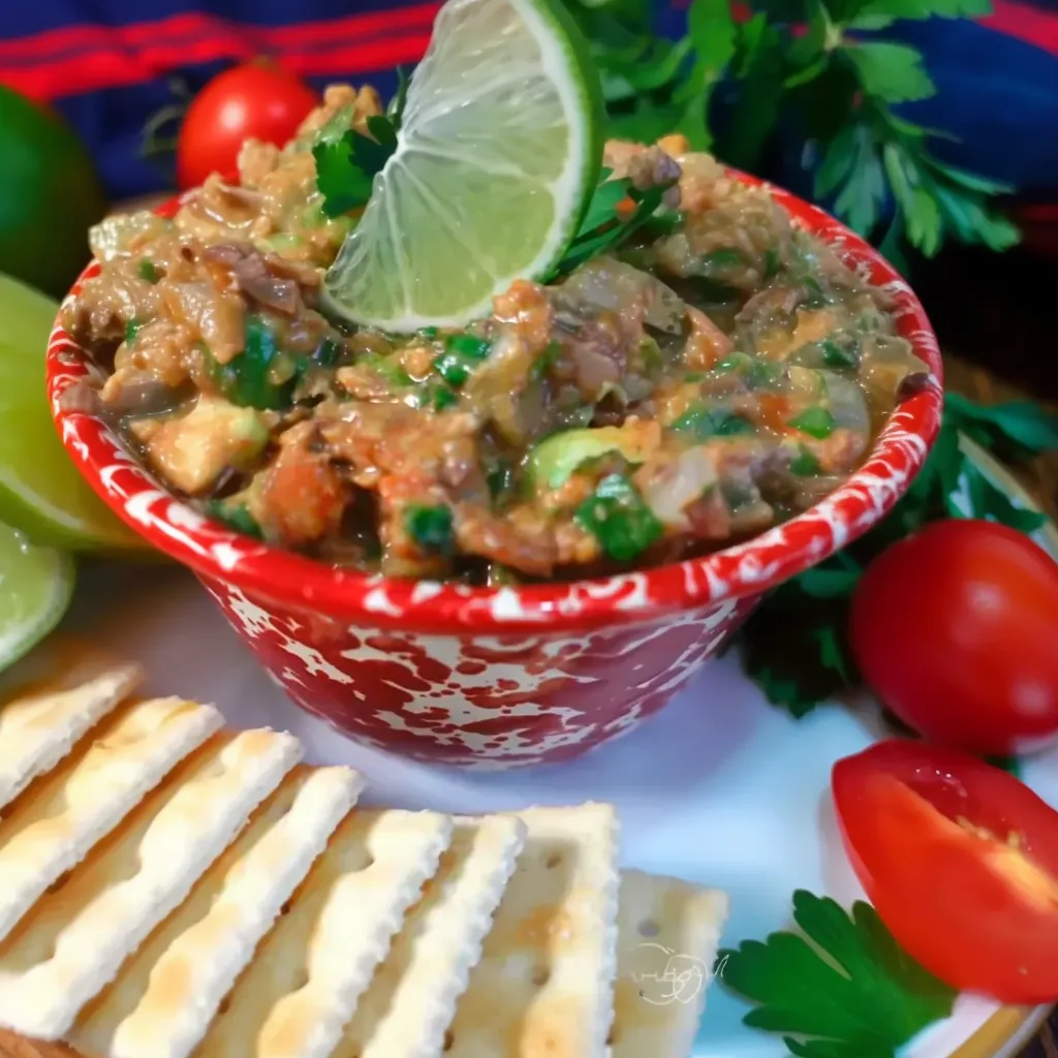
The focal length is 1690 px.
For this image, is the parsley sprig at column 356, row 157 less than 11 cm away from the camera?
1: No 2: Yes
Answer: 1
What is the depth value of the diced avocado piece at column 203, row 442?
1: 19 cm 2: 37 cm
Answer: 1
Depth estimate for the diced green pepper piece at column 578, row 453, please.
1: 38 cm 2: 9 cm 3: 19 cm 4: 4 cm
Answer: 3
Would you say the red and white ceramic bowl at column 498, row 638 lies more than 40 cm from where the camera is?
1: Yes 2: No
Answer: 2
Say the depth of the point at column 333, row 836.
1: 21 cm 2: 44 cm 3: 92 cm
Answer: 1
